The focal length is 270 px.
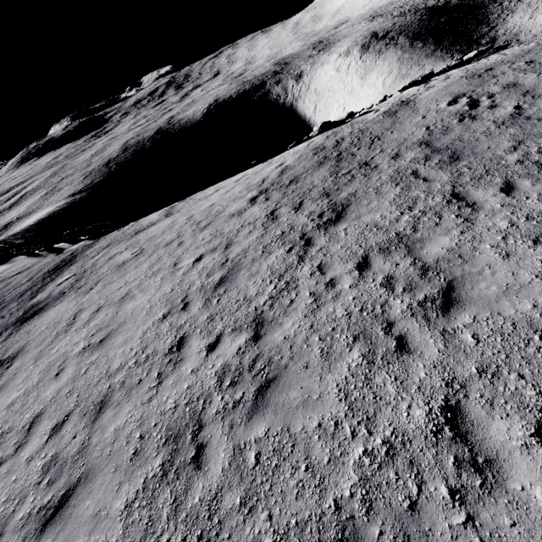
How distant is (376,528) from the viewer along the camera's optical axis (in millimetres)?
3354

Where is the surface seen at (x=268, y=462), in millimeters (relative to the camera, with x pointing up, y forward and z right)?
(-3039, 4293, -34)

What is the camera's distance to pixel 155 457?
5020 mm

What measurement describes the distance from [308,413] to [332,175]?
8966mm

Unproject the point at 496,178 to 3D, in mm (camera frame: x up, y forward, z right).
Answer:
(2465, 7203, 5999)

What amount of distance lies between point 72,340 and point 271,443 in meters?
7.86

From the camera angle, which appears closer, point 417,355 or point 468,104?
point 417,355

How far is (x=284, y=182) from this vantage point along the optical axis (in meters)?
12.0

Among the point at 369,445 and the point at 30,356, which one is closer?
the point at 369,445

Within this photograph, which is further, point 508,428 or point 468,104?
point 468,104

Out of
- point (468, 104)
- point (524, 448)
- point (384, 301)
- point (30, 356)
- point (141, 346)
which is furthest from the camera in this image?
point (468, 104)

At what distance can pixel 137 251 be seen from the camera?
483 inches

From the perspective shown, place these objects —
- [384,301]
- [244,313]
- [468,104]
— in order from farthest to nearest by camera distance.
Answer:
[468,104] → [244,313] → [384,301]

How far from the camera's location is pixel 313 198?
998 centimetres

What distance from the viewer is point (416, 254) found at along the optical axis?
629cm

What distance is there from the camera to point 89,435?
5.91 metres

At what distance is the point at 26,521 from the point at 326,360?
6.31m

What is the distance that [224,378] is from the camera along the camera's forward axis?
5715 mm

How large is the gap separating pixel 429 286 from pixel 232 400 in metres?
4.58

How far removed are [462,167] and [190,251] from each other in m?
9.45

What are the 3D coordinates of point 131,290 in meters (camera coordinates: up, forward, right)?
(-0.70, 9.91, -5.10)

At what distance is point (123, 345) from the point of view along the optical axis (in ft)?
25.5

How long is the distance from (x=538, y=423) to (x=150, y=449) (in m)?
6.17
